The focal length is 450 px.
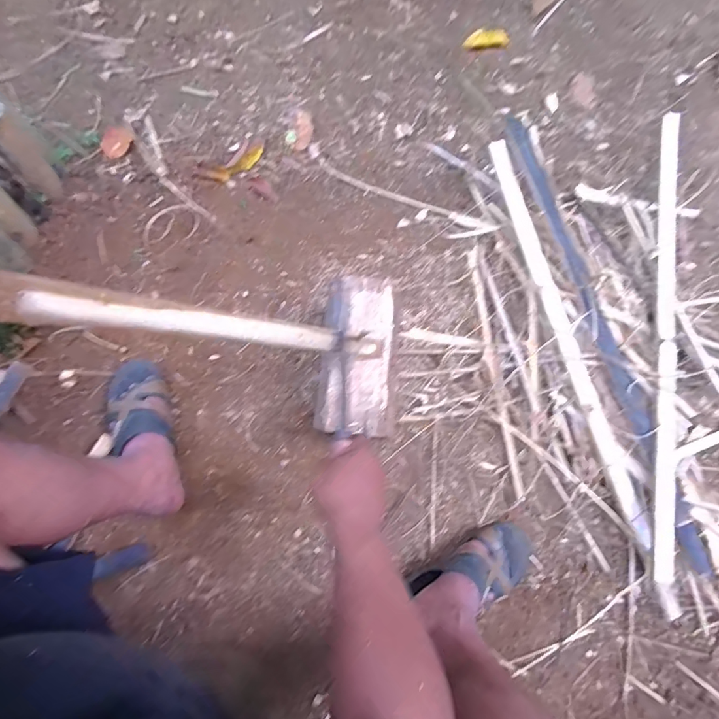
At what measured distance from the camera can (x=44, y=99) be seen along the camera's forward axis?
3.541ft

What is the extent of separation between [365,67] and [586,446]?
97.2cm

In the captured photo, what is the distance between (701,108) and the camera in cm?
100.8

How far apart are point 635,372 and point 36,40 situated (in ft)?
5.01

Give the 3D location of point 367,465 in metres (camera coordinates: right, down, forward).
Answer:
(0.010, 0.121, 0.499)

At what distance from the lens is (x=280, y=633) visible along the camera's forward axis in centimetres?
70.0

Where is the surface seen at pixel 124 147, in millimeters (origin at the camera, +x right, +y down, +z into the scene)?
(-506, -456, 1013)

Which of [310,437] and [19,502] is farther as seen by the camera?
[310,437]

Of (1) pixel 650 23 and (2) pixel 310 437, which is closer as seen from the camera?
(2) pixel 310 437

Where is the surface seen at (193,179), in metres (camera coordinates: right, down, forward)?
(-0.350, -0.378, 0.980)

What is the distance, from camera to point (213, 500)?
30.85 inches

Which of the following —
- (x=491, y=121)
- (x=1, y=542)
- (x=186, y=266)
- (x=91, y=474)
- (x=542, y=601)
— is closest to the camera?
(x=1, y=542)

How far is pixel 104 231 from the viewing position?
3.064 feet

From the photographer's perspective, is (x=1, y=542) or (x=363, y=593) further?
(x=1, y=542)

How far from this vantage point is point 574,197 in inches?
35.79

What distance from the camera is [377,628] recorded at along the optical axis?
0.35 m

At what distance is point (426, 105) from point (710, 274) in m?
0.70

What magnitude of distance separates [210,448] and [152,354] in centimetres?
20.9

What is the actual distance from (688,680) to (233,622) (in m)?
0.75

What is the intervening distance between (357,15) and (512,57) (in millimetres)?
395

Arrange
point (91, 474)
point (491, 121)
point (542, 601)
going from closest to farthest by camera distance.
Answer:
point (91, 474)
point (542, 601)
point (491, 121)

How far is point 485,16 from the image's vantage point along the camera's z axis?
1119 mm

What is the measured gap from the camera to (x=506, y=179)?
2.832 feet
